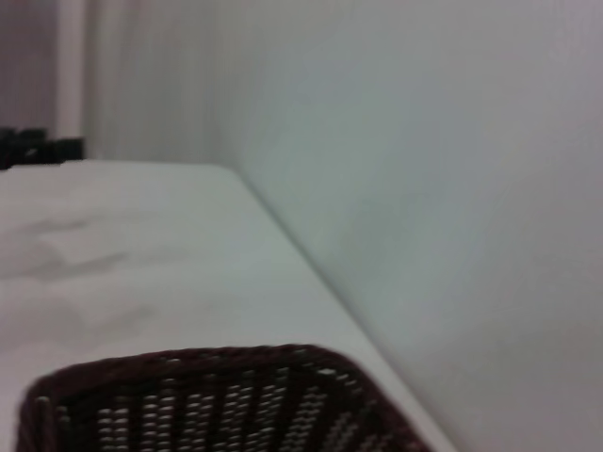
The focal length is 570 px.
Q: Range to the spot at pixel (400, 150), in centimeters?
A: 61.8 cm.
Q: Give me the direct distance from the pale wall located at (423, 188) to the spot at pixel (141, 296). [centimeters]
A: Approximately 33.6 cm.
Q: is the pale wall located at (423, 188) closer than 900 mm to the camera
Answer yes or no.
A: yes
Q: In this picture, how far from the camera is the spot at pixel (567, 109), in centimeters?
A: Maybe 44.5 cm.
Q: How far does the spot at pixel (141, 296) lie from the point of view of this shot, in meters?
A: Its depth is about 0.653 m.
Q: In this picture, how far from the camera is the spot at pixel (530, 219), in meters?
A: Roughly 0.474 m from the viewpoint.
